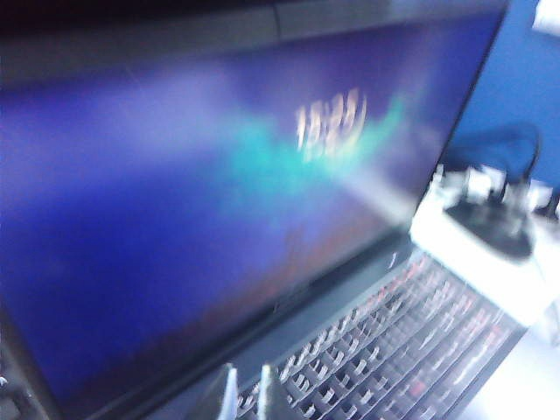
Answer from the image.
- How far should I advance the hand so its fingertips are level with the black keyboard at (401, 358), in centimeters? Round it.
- Approximately 16 cm.
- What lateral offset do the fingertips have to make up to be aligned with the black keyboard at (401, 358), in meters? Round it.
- Something like 0.10 m right.
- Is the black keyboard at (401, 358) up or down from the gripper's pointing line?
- The gripper should go down.
